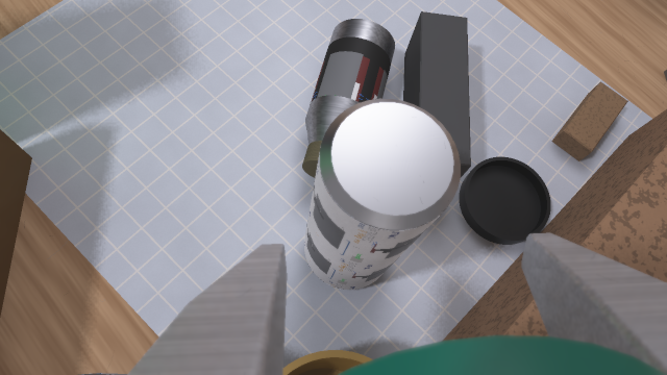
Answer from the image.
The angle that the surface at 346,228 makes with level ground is 90 deg.
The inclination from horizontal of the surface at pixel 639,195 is 0 deg.
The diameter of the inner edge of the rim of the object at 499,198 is 5.2cm.
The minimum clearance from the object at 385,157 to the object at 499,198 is 5.2cm.
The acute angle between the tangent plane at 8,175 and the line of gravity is 0 deg.
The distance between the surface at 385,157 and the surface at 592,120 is 22.3cm.
